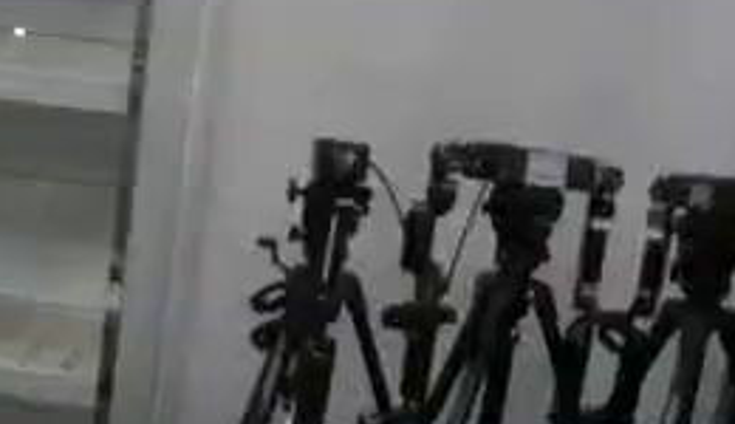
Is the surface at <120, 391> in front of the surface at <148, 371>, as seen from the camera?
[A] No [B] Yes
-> [B] Yes
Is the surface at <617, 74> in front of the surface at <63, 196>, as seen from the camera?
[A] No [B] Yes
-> [A] No
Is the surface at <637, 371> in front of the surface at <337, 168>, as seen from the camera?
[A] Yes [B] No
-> [B] No
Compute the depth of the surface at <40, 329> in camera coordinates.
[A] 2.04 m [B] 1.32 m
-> [B] 1.32 m
